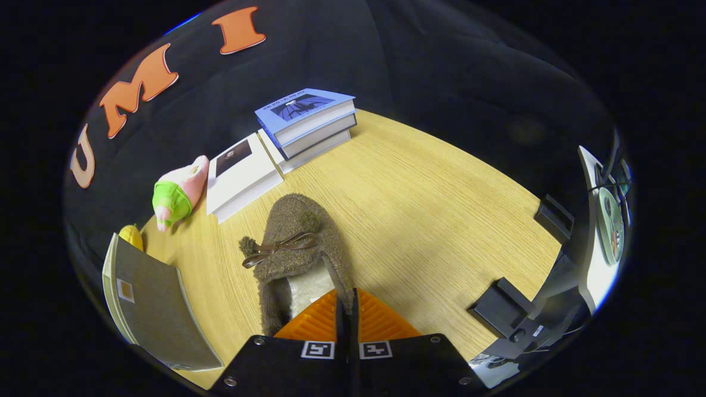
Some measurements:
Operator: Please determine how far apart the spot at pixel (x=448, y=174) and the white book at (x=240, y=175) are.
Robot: roughly 37.9 cm
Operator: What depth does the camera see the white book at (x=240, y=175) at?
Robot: Depth: 34.4 cm.
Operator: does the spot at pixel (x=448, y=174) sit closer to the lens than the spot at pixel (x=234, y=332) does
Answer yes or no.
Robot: no
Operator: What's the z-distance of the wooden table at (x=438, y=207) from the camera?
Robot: I'd say 24.1 cm.
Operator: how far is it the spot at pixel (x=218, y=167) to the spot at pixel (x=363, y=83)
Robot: Roughly 64.9 cm in a straight line.
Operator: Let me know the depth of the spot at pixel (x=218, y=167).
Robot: Around 40.2 cm.
